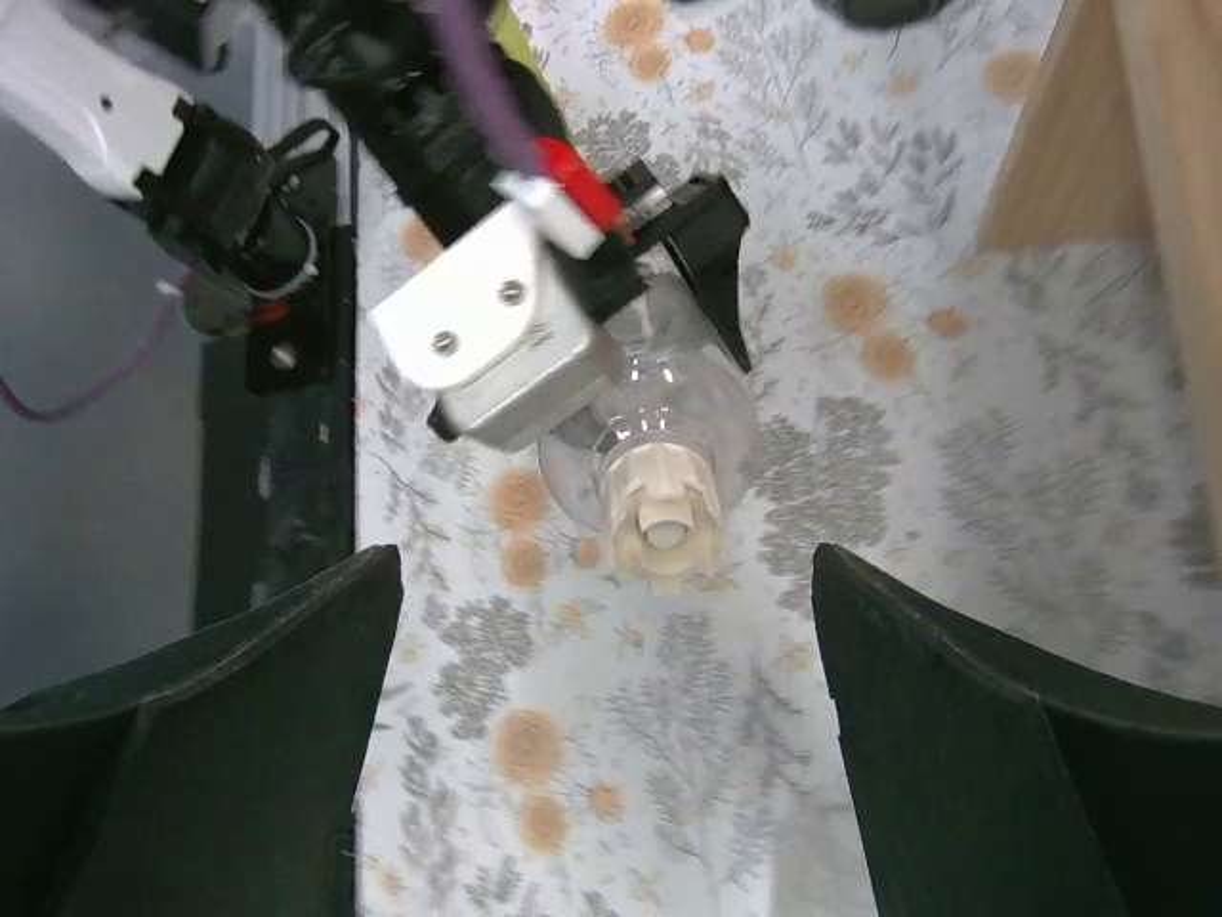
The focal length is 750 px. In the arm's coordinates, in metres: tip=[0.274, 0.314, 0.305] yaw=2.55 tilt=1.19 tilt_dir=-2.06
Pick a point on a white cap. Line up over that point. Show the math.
White cap: at (659, 488)
Where the gripper would land: (734, 652)
Gap right in the image ≈ 0.005 m (measured parallel to the ground, though from here the point appears left of the landing spot)
Gap up in the image ≈ 0.024 m
Image right, in the arm's axes = (cos(yaw), sin(yaw)) = (cos(2.55), sin(2.55)) = (-0.830, 0.558)
Image up, in the arm's axes = (-sin(yaw), cos(yaw)) = (-0.558, -0.830)
Move = gap right × image right + gap up × image up = 0.005 × (-0.830, 0.558) + 0.024 × (-0.558, -0.830) = (-0.018, -0.017) m
New position = tip + move = (0.274, 0.314) + (-0.018, -0.017) = (0.256, 0.297) m
Length of the move = √((-0.018)² + (-0.017)²) = 0.025 m
Already lined up (within 0.02 m)? 0.025 ≥ 0.02, so no
